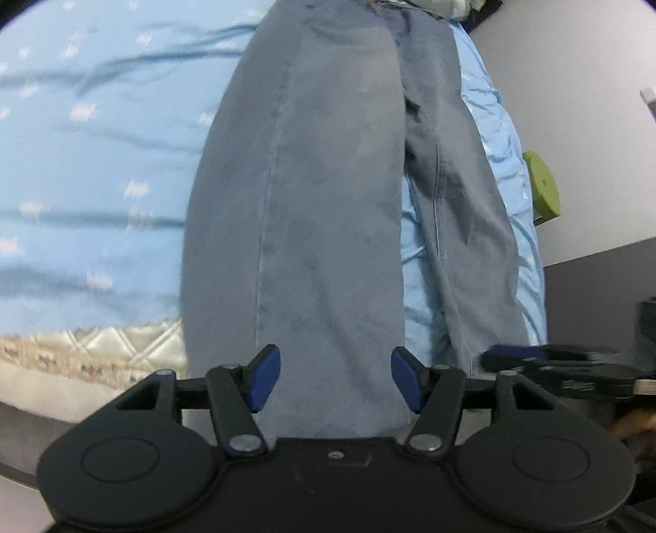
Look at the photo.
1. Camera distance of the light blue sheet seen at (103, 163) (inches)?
8.9 inches or so.
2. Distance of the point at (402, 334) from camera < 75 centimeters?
yes
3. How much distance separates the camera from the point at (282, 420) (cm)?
Roughly 24.8 centimeters from the viewpoint.
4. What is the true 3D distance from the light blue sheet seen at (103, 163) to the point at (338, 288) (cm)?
Best guess: 28.0 centimeters.
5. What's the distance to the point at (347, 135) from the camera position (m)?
Depth: 0.354 meters.
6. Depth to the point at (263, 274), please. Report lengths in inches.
Somewhere near 10.5 inches.
